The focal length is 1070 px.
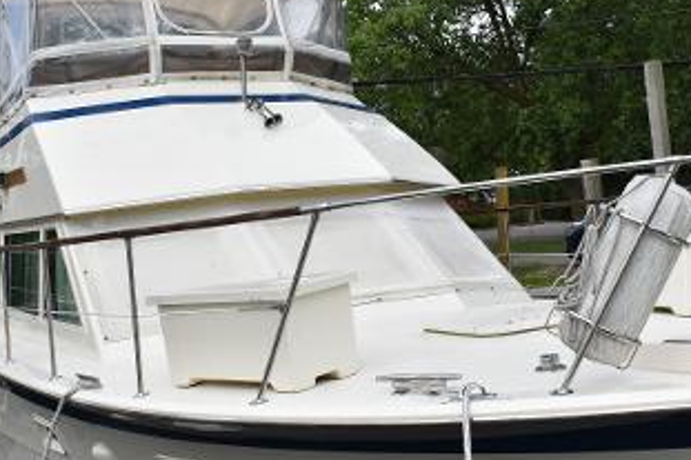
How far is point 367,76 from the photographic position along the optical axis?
21.3 m

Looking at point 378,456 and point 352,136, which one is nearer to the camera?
point 378,456

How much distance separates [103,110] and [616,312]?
4.03 meters

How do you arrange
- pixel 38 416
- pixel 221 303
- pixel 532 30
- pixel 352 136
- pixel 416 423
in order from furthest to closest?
pixel 532 30 > pixel 352 136 > pixel 38 416 > pixel 221 303 > pixel 416 423

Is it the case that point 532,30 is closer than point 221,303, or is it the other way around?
point 221,303

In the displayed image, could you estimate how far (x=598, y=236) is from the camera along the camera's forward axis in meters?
4.09

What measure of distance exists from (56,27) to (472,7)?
55.5 ft

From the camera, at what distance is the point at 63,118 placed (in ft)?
21.9

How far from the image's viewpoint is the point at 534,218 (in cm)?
3696

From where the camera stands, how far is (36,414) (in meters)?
5.77

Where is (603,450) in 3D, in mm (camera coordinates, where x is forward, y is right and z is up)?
(3621, 872, -744)

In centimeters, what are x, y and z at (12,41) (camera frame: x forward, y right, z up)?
(772, -239, 135)

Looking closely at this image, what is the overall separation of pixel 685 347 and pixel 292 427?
57.7 inches

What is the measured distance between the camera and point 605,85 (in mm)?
20858

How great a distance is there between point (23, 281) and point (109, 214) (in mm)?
1426

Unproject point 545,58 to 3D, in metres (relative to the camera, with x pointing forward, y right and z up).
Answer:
(21.50, 4.01, 3.43)

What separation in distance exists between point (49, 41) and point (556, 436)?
4740 millimetres

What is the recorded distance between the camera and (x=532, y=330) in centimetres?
519

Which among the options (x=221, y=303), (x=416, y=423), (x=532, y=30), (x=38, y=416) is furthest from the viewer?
(x=532, y=30)

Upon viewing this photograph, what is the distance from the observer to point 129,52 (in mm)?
6981

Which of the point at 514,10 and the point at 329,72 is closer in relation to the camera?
the point at 329,72

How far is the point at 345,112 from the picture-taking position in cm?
734

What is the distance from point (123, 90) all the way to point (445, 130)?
16325 millimetres
